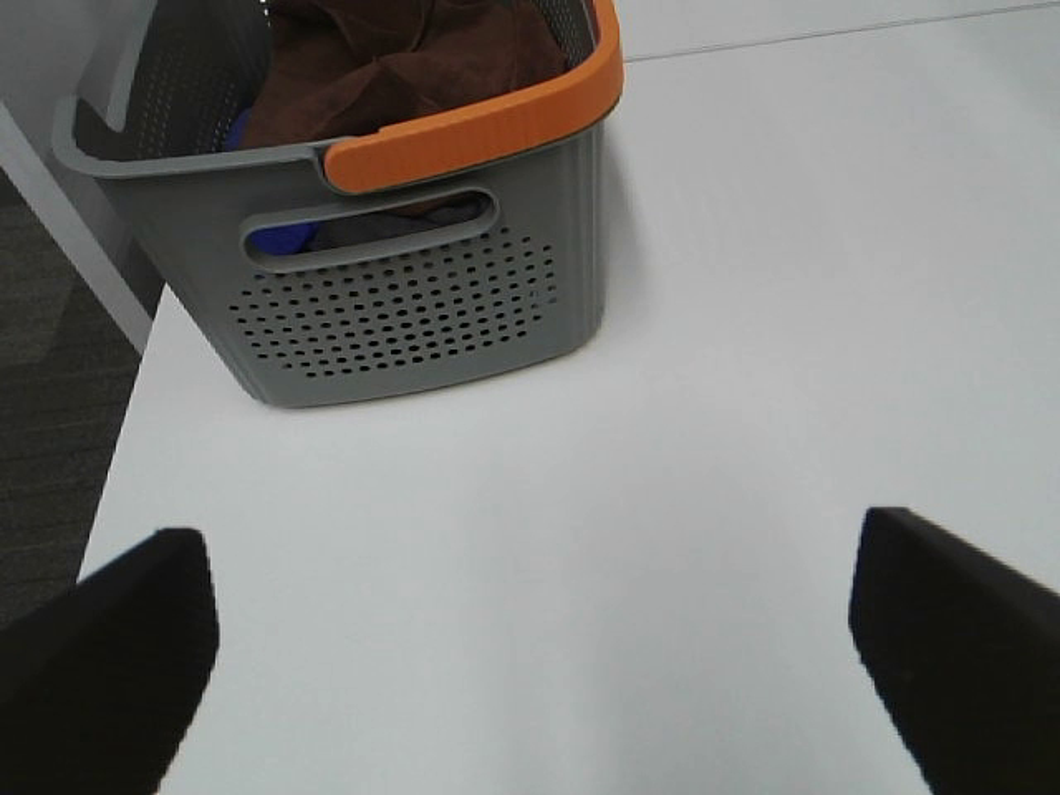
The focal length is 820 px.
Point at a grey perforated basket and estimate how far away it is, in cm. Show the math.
Location: (491, 293)
Opposite edges: (55, 126), (598, 323)
Size in the image = √((598 − 55)² + (323 − 126)²) = 578 px
True size ≈ 29.4 cm
Depth = focal length × true size ÷ size in the image = 820 × 29.4 ÷ 578 = 41.7 cm
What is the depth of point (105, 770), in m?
0.092
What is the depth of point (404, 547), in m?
0.435
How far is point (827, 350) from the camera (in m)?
0.487
